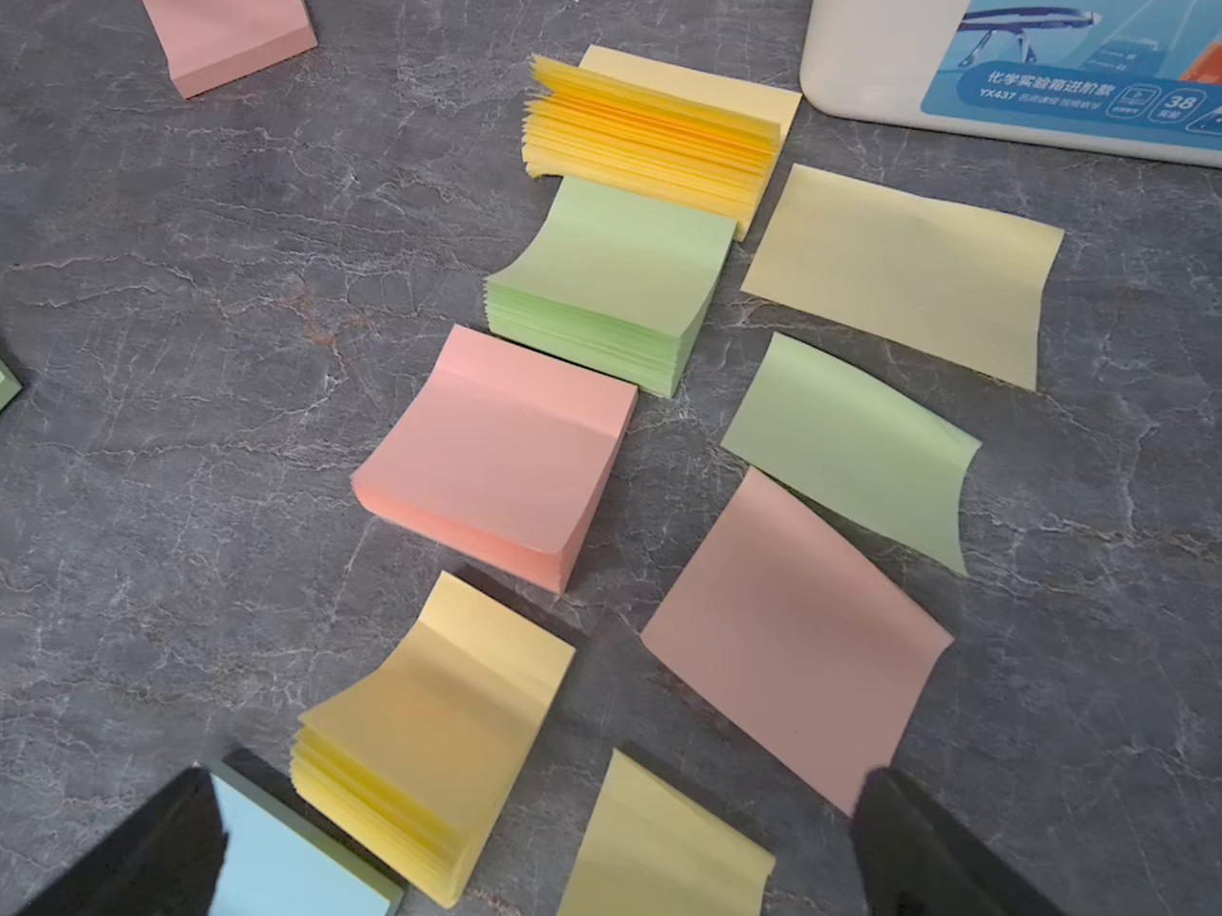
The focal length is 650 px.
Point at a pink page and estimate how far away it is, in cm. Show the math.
Location: (789, 632)
Edges: (733, 721), (865, 560)
Size in the image = √((865 - 733)² + (721 - 560)²) = 208 px
Physical size ≈ 6.6 cm
Depth = focal length · physical size / size in the image = 650 · 6.6 / 208 = 20.6 cm
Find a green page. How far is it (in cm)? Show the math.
Location: (827, 428)
Edges: (840, 513), (900, 394)
Size in the image = √((900 - 840)² + (513 - 394)²) = 133 px
Physical size ≈ 4.7 cm
Depth = focal length · physical size / size in the image = 650 · 4.7 / 133 = 23.0 cm
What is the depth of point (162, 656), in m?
0.24
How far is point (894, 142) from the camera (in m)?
0.28
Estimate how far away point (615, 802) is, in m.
0.20
